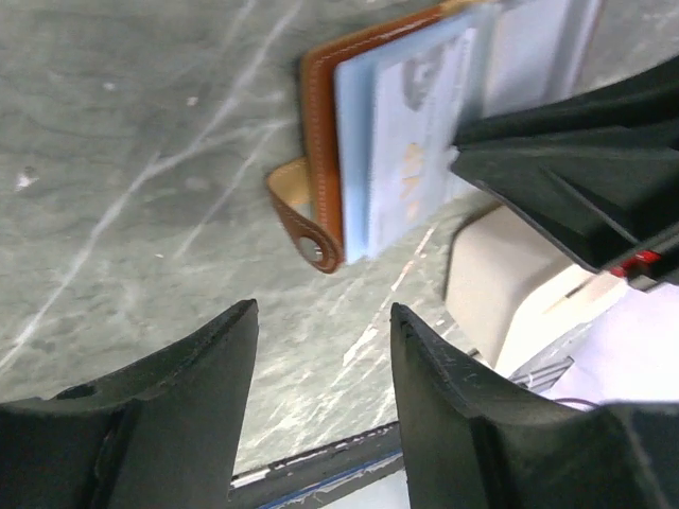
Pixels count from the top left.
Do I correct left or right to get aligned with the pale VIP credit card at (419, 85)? right
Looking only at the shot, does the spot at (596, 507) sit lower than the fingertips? yes
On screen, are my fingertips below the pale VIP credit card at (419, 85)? yes
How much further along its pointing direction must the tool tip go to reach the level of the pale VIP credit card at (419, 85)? 7.1 cm
